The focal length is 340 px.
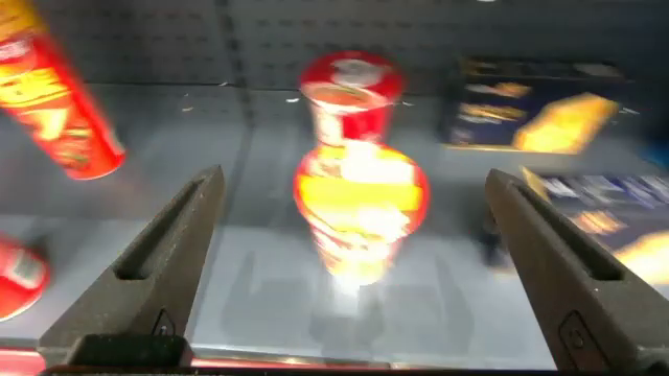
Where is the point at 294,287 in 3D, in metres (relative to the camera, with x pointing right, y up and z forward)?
(-0.038, -0.096, 0.331)

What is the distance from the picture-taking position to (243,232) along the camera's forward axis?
37.4 centimetres

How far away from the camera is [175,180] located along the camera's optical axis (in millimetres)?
424

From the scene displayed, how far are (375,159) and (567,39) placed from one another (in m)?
0.298

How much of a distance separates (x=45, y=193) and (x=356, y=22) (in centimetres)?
42.0

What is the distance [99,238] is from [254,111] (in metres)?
0.244

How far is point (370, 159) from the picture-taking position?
0.955 ft

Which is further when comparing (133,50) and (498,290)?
(133,50)

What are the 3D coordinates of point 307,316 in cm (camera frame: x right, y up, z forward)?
(-2.3, -11.8, 31.3)

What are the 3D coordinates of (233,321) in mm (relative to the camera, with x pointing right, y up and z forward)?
(-91, -121, 310)

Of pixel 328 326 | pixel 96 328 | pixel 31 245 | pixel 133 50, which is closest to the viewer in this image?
pixel 96 328

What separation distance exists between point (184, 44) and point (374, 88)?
24.3cm

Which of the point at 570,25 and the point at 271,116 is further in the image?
the point at 271,116

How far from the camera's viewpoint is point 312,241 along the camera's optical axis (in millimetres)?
365

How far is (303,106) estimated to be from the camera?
472 mm

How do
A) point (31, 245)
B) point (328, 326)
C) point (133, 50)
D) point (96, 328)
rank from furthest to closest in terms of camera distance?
point (133, 50) > point (31, 245) > point (328, 326) > point (96, 328)

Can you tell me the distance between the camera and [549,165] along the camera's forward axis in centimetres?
44.8

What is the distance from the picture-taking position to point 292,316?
1.027ft

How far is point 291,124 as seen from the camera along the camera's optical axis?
1.601ft

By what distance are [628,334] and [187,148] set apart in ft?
1.571

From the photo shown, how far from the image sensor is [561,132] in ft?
1.444

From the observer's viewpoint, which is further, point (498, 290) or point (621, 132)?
point (621, 132)

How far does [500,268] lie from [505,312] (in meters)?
0.042
